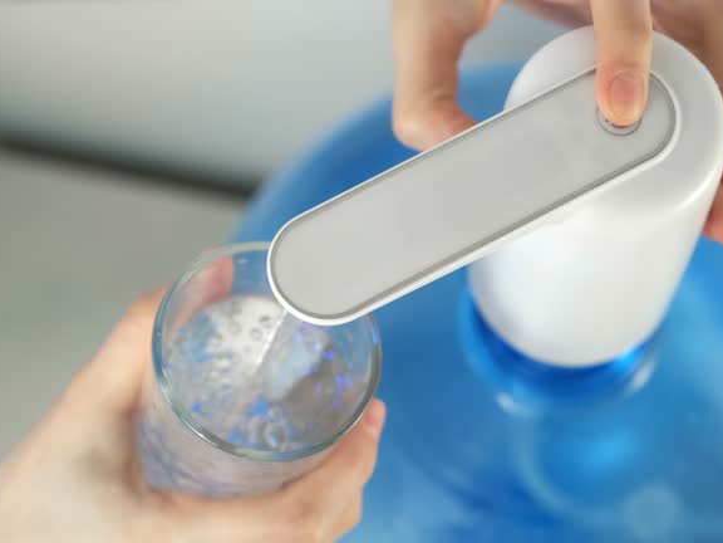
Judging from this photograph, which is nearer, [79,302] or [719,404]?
[719,404]

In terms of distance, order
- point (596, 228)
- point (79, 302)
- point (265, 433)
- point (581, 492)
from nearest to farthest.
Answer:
point (596, 228)
point (265, 433)
point (581, 492)
point (79, 302)

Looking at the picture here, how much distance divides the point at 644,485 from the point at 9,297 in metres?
0.74

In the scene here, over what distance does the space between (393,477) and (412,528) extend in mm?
30

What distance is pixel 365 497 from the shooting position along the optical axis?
0.54m

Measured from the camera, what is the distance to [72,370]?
3.39 ft

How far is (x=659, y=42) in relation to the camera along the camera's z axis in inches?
16.4

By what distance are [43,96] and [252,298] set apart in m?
0.66

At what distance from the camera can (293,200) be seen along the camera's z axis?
0.62 meters

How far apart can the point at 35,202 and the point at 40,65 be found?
0.17 meters

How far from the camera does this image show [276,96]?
0.96 meters

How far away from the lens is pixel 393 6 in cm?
55

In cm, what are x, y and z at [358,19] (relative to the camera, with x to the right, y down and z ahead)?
(0, -21, 83)

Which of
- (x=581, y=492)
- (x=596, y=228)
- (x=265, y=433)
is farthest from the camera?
(x=581, y=492)

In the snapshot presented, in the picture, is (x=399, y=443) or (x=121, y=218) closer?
(x=399, y=443)

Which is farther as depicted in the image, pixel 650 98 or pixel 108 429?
pixel 108 429

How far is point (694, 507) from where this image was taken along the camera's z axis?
547mm

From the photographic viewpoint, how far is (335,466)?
1.50 ft

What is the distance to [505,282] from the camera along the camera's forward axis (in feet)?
1.52

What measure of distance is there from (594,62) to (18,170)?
2.74 feet

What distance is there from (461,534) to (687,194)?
240mm

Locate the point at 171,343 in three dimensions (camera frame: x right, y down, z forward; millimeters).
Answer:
(-88, 33, 455)

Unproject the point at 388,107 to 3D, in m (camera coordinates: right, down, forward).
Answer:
(0.02, -0.11, 0.65)
